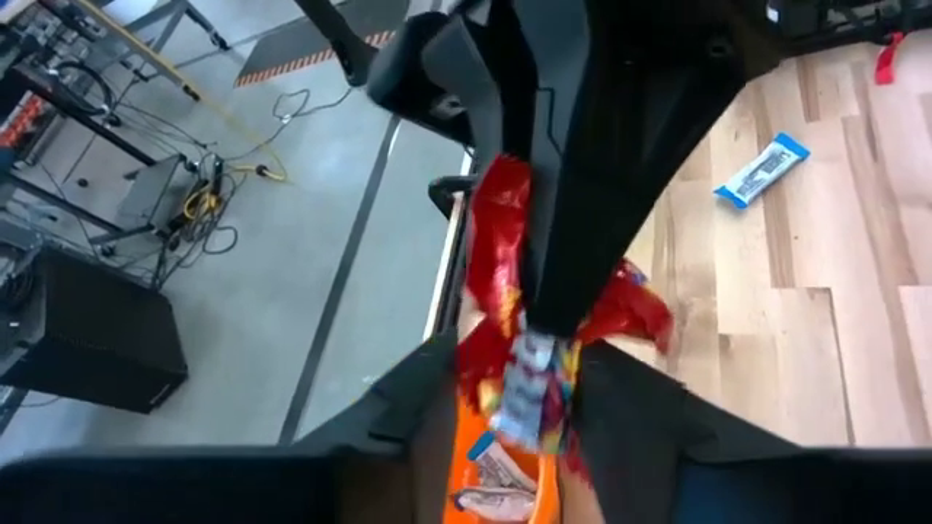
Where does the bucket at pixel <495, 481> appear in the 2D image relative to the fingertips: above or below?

below

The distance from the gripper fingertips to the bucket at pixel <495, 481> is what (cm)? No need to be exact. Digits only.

35

